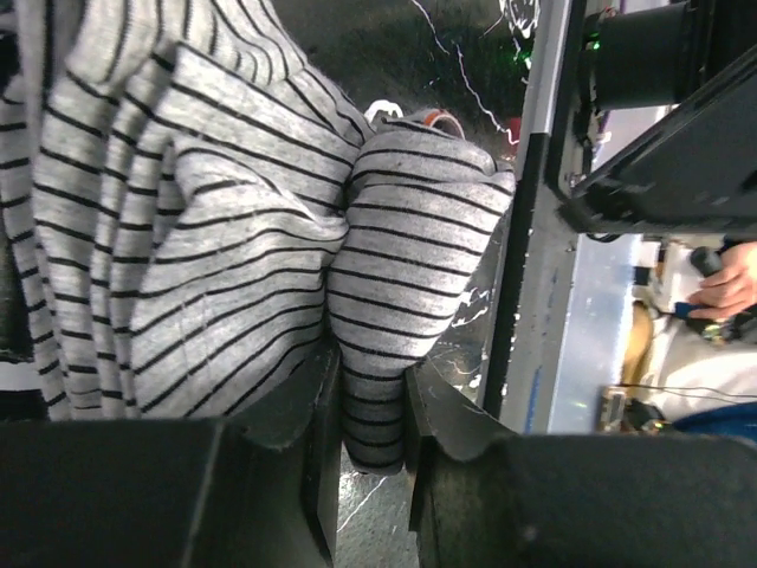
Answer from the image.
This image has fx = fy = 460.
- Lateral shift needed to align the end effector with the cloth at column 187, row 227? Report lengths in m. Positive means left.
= +0.032
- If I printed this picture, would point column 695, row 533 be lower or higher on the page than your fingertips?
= lower
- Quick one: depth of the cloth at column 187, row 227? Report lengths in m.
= 0.081
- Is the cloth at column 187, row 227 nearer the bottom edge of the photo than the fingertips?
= no
